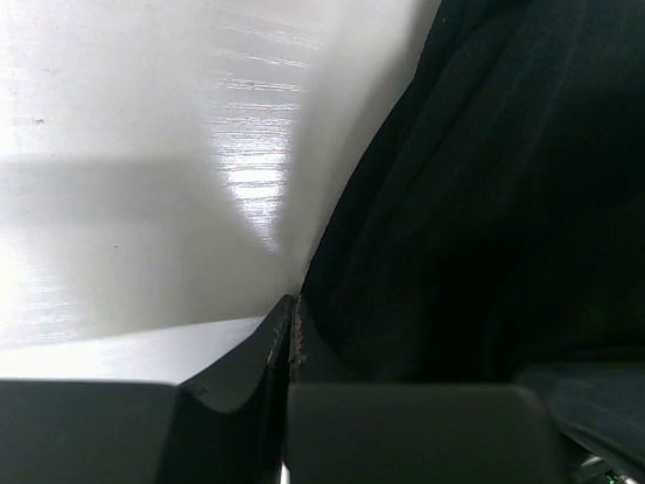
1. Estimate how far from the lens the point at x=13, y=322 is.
0.113 m
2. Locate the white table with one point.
x=112, y=142
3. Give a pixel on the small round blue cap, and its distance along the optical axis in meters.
not visible
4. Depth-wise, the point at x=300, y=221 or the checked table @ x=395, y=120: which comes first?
not in the image
